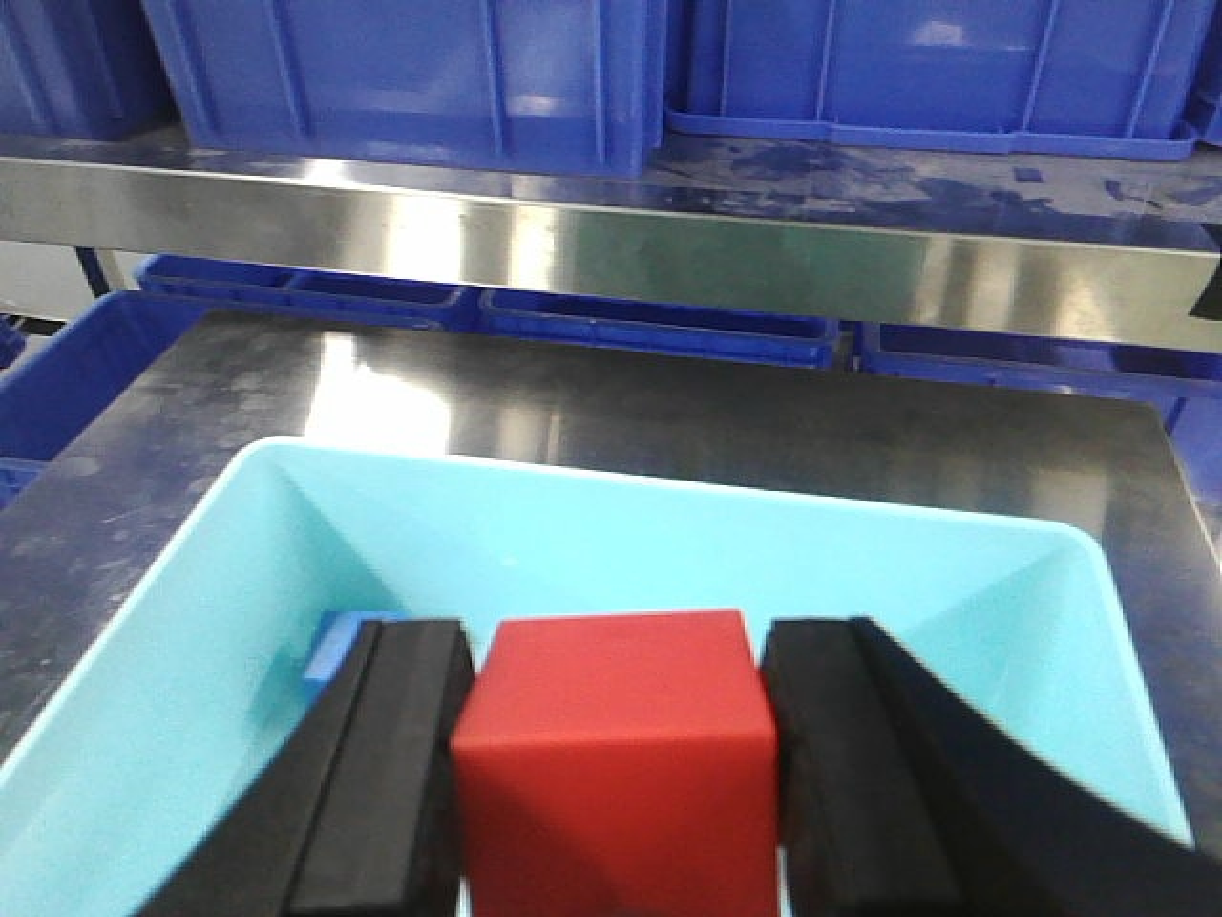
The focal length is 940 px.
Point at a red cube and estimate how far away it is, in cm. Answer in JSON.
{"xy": [613, 744], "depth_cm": 9.4}
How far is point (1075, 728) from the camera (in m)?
0.318
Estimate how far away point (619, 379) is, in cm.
59.1
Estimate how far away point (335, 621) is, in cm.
38.6
